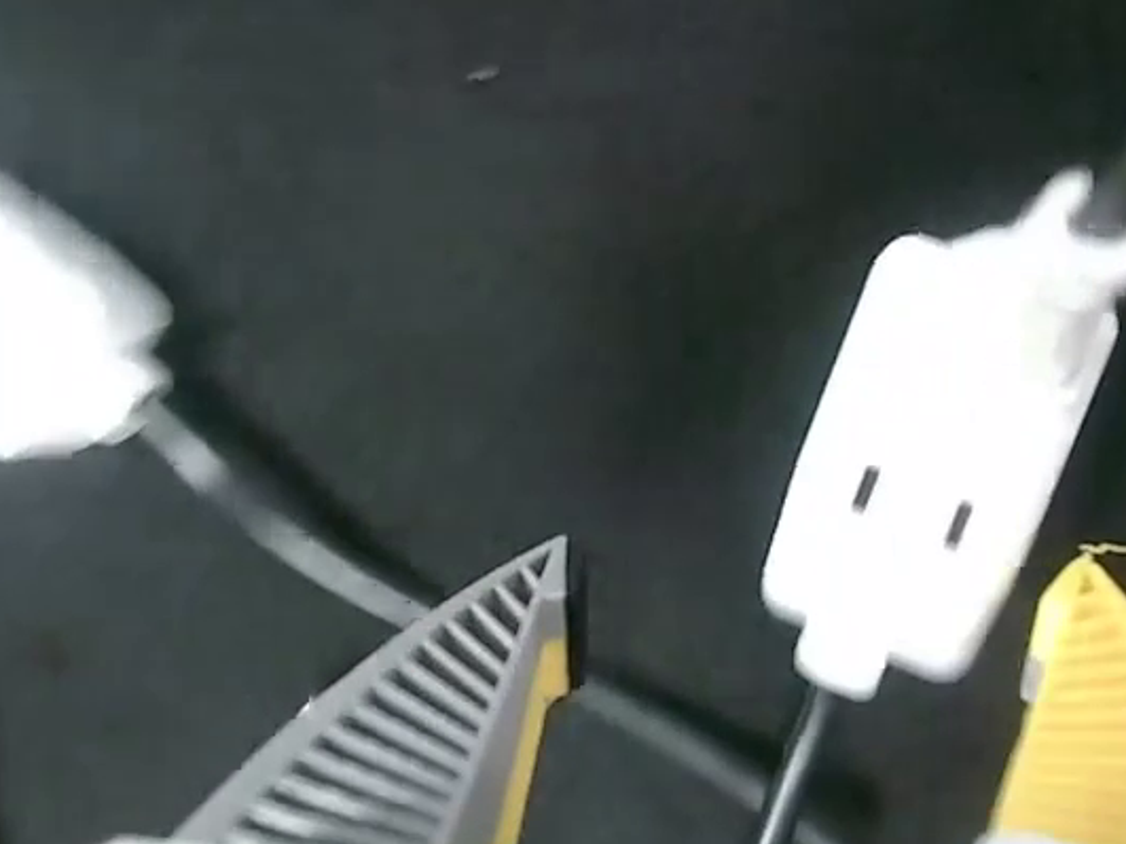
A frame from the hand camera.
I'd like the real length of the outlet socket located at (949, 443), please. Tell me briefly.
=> From one end to the other, the outlet socket located at (949, 443) is roughly 7.6 centimeters.
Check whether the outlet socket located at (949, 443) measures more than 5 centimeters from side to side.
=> no
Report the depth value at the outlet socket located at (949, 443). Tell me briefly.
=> From the viewpoint of this photo, the outlet socket located at (949, 443) is 11.4 centimeters away.
